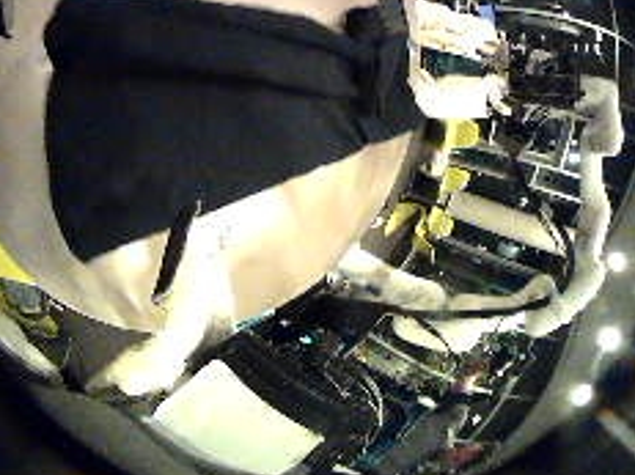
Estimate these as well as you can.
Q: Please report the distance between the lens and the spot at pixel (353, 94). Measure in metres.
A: The depth is 0.242 m.
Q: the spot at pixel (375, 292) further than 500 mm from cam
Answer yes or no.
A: Yes.
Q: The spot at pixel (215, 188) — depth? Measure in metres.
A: Roughly 0.203 m from the viewpoint.
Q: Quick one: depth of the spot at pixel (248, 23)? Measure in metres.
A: It's about 0.103 m away.
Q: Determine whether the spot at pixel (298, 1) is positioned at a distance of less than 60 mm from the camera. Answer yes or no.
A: No.
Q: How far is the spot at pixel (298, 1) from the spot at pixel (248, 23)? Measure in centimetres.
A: About 10.4 cm.
